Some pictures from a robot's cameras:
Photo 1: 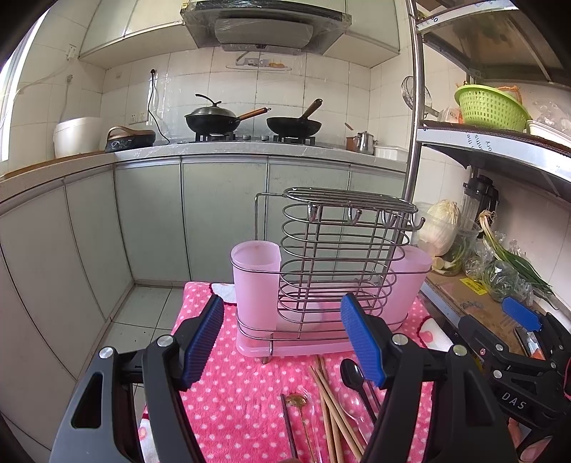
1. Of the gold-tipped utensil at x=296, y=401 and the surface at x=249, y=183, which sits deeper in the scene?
the surface at x=249, y=183
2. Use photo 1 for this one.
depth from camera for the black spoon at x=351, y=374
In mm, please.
264 millimeters
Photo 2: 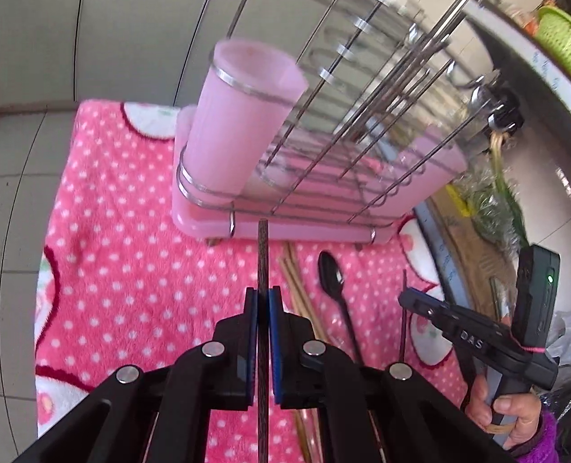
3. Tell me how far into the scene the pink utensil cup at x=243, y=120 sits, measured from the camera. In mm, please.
156 millimeters
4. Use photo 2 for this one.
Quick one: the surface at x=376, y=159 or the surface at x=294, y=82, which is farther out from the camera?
the surface at x=376, y=159
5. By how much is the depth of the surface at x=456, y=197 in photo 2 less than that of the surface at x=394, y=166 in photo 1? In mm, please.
440 millimeters
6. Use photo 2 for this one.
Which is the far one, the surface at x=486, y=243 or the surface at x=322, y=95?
the surface at x=322, y=95
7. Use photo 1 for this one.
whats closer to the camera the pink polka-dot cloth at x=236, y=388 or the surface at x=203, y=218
the pink polka-dot cloth at x=236, y=388
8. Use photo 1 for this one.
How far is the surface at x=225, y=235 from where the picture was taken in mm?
1043 millimeters
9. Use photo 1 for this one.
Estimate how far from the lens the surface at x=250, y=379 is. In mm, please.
261 millimeters
